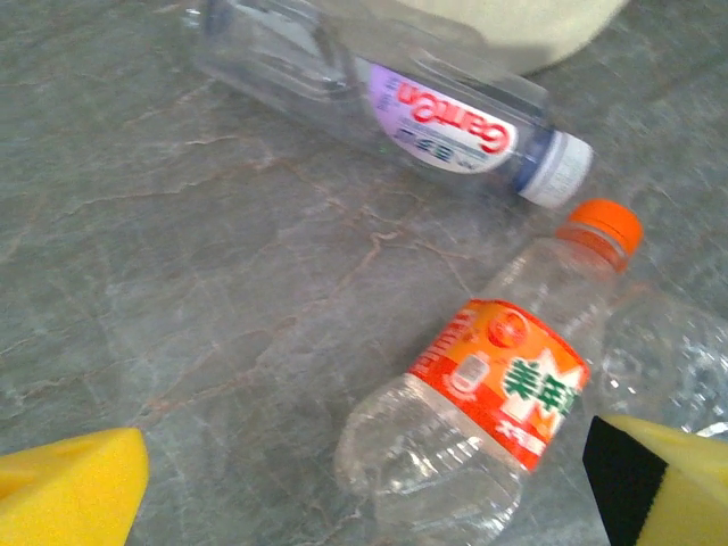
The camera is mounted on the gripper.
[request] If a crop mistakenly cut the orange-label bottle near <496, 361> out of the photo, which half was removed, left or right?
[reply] right
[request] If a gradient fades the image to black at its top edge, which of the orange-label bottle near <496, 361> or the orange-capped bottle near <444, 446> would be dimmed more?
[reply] the orange-label bottle
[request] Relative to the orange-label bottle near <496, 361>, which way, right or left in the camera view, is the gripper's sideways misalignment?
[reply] left
